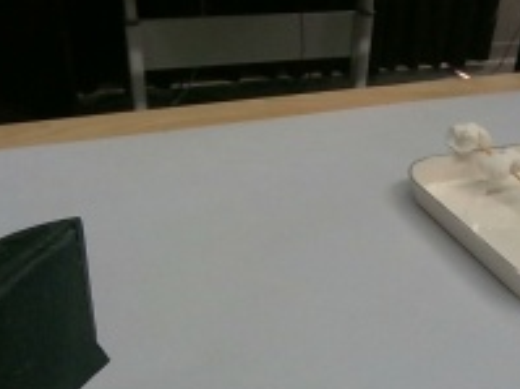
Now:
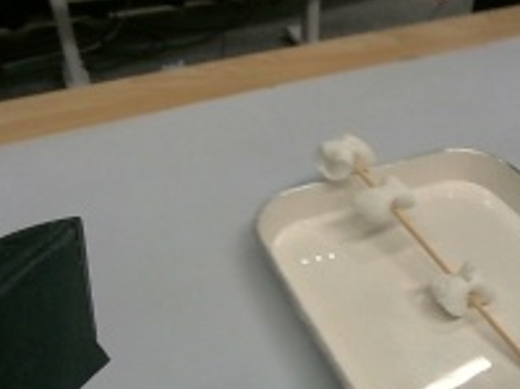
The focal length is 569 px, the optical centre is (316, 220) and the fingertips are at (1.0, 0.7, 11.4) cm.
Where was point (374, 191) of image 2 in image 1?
[498, 156]
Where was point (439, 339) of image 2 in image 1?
out of view
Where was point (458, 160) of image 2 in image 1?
out of view
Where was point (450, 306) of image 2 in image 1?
out of view
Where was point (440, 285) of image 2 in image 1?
out of view
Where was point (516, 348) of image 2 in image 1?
out of view
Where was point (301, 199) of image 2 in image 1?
[440, 164]
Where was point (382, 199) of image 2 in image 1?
[505, 162]
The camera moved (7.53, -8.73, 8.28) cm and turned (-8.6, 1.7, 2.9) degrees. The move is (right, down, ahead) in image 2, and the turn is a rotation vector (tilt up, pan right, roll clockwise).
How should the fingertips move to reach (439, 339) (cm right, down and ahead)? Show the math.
Same point in image 1: out of view, so can't triangulate
Estimated depth ≈ 24.3 cm
Right of the camera = (x - centre x) * depth / focal length = (439 - 316) * 24.3 / 569 = 5.3 cm
Down from the camera = (y - centre y) * depth / focal length = (339 - 220) * 24.3 / 569 = 5.1 cm
Offset = (right, down, depth) - fingertips = (5.3, 5.1, 24.3) - (1.0, 0.7, 11.4) = (4.3, 4.4, 12.9) cm
Is that point where the fingertips would close? no
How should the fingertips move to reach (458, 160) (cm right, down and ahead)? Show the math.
Same point in image 1: out of view, so can't triangulate
Estimated depth ≈ 32.4 cm
Right of the camera = (x - centre x) * depth / focal length = (458 - 316) * 32.4 / 569 = 8.1 cm
Down from the camera = (y - centre y) * depth / focal length = (160 - 220) * 32.4 / 569 = -3.4 cm
Offset = (right, down, depth) - fingertips = (8.1, -3.4, 32.4) - (1.0, 0.7, 11.4) = (7.1, -4.1, 21.0) cm
Is that point where the fingertips would close? no
